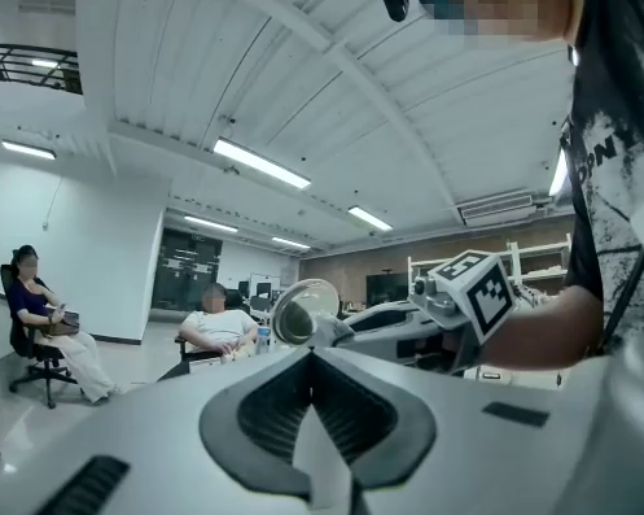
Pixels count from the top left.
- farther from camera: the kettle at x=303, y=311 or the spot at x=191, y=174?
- The spot at x=191, y=174, it's more distant.
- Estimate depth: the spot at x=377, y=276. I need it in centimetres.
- It's 468.9 cm away.
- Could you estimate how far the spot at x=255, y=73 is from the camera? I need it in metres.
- About 1.258 m from the camera.
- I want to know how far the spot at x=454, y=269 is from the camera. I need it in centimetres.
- I'd say 19.8 cm.
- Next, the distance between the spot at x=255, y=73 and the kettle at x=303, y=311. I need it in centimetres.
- Around 202.5 cm.
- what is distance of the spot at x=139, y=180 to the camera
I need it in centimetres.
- 244.5 cm or so.
